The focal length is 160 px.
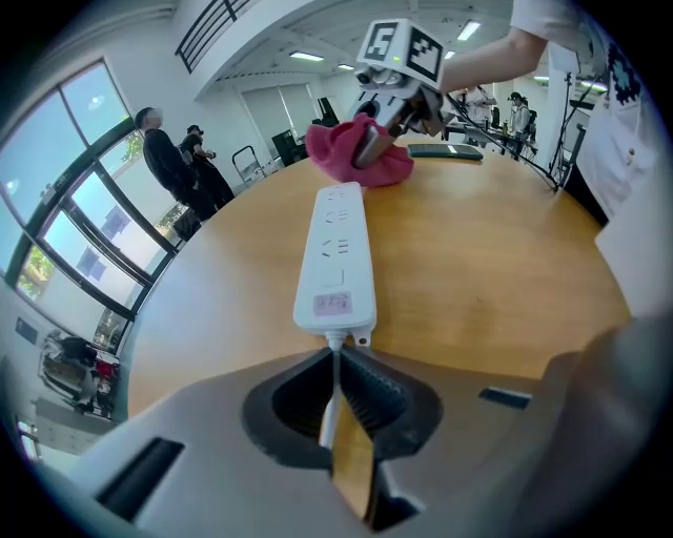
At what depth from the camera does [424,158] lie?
0.291 metres
